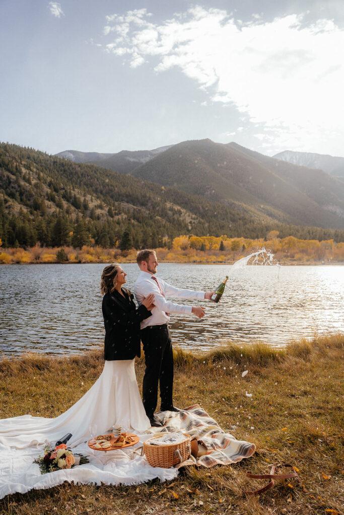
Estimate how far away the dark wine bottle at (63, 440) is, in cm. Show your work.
Endpoints: (55, 447), (72, 434)
Actual span ≈ 30.2 cm
Span in pixels = √((72 - 55)² + (447 - 434)²) = 21 px
Focal length ≈ 350 px
Distance from the camera = focal length × actual span / span in pixels = 350 × 30.2 / 21 = 503.3 cm
